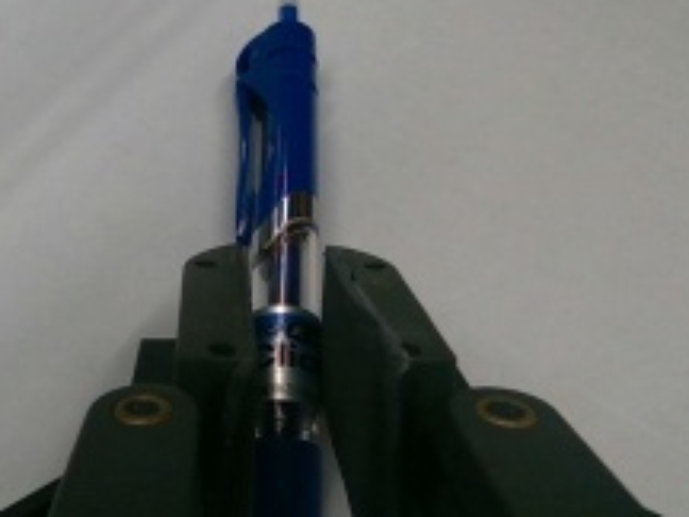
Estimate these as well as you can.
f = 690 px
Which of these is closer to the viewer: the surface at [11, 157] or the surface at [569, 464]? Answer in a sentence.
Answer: Between the surface at [11, 157] and the surface at [569, 464], the one more in the foreground is the surface at [569, 464].
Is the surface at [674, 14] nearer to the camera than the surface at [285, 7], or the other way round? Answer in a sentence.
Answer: Looking at the surface at [285, 7] and the surface at [674, 14], what sits nearer the lens is the surface at [285, 7].
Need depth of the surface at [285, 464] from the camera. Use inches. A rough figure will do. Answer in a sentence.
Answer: The camera is separated from the surface at [285, 464] by 3in.
